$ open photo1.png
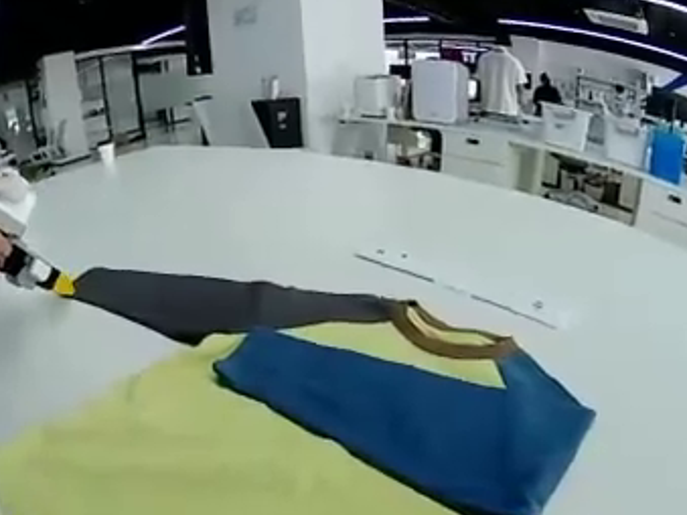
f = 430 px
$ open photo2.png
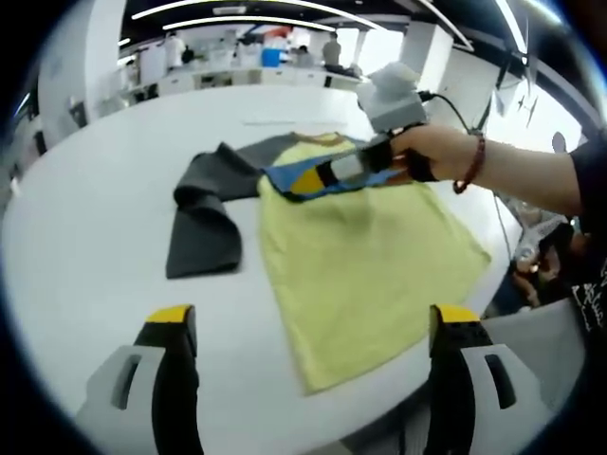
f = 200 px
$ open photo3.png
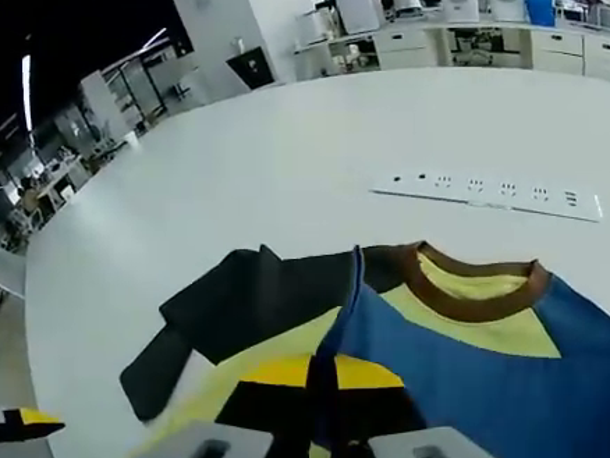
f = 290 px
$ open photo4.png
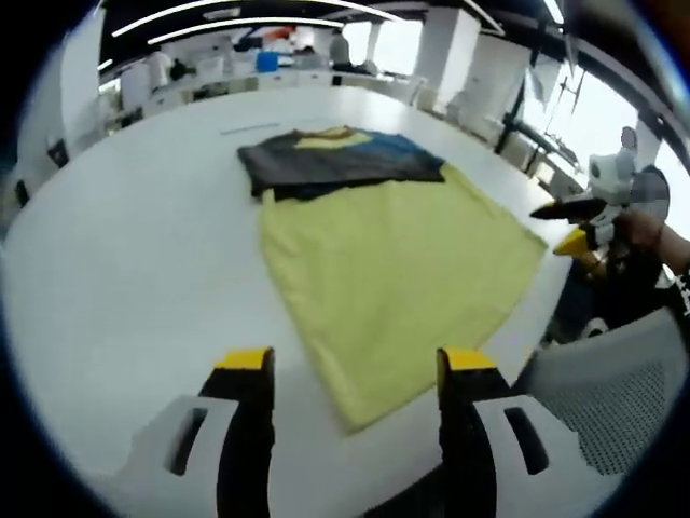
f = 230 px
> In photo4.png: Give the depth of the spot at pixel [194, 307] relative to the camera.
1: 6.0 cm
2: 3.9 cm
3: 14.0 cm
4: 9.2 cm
3
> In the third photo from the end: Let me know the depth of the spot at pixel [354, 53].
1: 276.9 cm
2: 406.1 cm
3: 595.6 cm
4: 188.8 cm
2
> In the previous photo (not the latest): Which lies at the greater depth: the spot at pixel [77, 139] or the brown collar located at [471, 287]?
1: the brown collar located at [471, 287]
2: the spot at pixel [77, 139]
2
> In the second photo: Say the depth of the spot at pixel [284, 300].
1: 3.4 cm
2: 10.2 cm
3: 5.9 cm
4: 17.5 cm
4
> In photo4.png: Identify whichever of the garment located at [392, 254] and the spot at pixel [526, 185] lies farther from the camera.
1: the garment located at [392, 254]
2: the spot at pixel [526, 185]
2
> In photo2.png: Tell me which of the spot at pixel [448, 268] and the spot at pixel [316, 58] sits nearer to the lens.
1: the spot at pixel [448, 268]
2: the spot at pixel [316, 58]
1
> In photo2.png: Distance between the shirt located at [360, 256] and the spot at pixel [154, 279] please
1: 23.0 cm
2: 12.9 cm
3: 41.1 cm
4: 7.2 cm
1
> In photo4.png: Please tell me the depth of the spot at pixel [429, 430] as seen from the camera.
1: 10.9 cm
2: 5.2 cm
1
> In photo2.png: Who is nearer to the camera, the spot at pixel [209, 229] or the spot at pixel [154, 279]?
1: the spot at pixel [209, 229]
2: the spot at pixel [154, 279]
2
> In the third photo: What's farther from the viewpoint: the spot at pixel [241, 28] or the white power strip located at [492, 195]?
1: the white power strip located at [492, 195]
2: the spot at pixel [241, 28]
2
